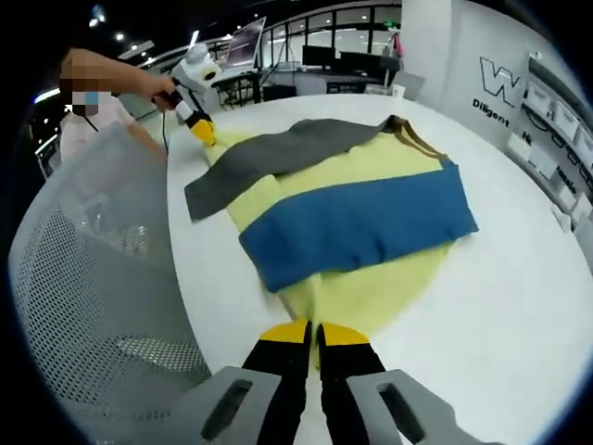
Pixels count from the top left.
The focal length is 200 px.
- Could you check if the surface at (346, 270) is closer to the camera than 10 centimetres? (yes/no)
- No
